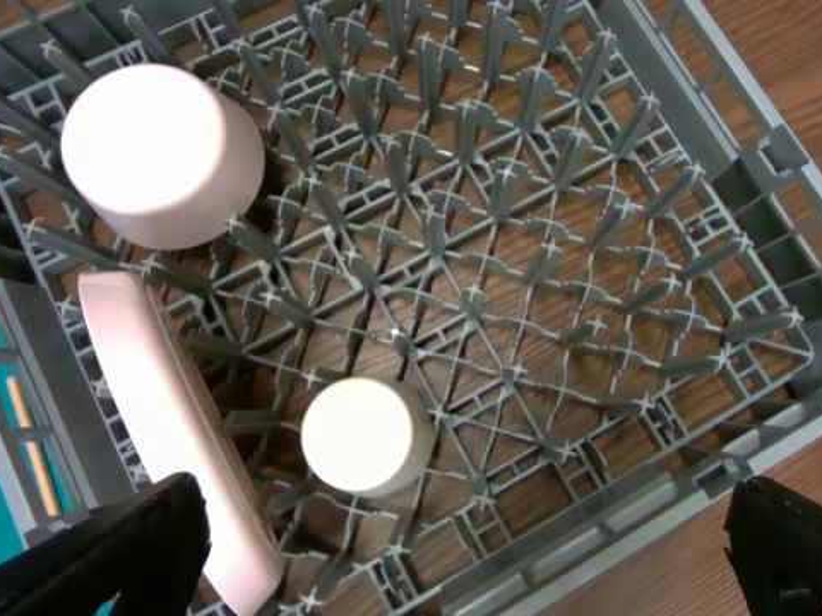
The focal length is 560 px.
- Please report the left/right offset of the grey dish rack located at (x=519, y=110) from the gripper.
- Around 36 mm right.
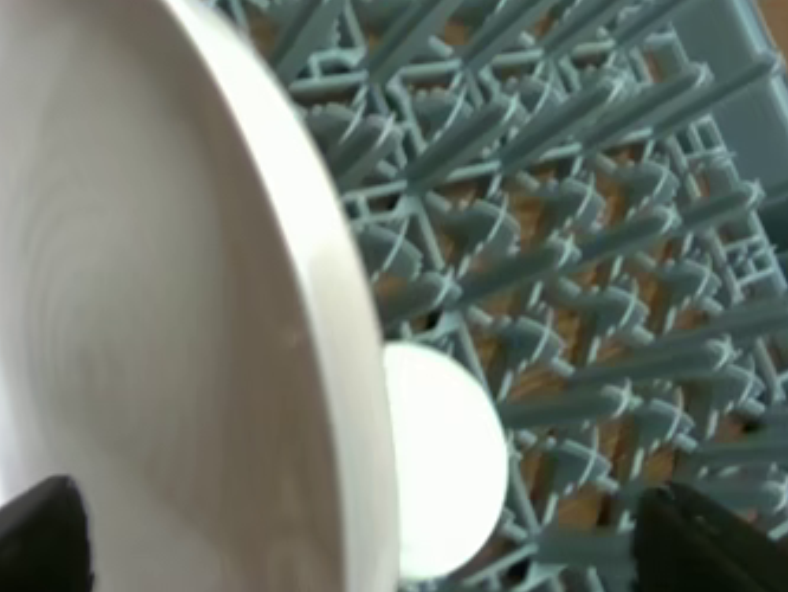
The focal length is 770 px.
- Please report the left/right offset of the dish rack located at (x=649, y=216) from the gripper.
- Around 107 mm right.
